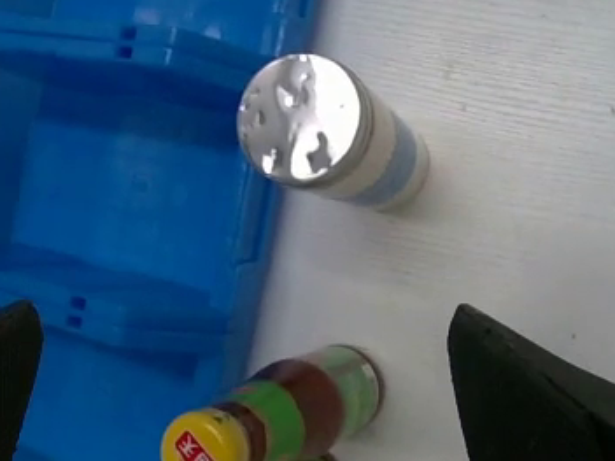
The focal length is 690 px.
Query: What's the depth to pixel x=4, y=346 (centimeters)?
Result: 12.6 centimeters
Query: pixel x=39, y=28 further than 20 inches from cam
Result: No
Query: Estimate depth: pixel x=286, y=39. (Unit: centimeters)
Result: 40.9 centimeters
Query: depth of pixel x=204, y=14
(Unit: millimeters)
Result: 483 millimeters
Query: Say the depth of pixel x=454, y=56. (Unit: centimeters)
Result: 42.3 centimeters
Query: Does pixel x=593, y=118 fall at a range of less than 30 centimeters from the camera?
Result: No
